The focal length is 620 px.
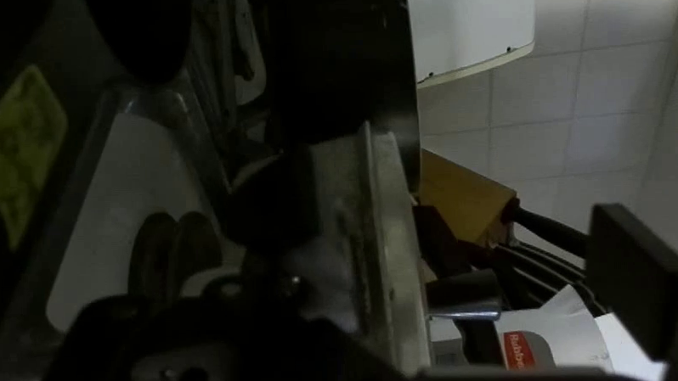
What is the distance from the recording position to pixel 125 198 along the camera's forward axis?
207 mm

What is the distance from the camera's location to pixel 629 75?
0.80m

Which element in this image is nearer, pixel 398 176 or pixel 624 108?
pixel 398 176

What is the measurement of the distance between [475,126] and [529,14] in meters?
0.26

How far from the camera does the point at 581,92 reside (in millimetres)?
820

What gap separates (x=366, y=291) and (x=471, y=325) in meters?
0.20

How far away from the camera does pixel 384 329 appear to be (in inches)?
7.64

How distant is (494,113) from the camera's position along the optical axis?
85.4 cm

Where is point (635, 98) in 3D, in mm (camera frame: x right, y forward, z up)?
(389, 822, 123)

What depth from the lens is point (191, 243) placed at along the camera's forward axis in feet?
0.90

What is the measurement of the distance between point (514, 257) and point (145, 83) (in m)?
0.58

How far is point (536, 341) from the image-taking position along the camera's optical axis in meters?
0.41

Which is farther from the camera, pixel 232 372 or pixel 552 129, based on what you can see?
pixel 552 129

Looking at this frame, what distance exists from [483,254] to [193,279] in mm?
424

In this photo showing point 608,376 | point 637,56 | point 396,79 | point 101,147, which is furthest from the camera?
point 637,56

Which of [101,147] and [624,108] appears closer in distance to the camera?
[101,147]

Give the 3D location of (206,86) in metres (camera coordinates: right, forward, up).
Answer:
(-0.062, 0.290, 0.049)

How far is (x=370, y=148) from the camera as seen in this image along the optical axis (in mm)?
240

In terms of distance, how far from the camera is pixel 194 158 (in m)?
0.26

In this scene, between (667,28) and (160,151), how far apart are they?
70.7 cm

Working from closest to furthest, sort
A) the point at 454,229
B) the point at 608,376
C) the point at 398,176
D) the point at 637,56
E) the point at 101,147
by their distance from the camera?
the point at 608,376
the point at 101,147
the point at 398,176
the point at 454,229
the point at 637,56

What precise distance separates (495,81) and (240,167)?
58.9 cm

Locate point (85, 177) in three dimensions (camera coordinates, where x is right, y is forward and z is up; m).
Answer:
(-0.073, 0.177, 0.004)
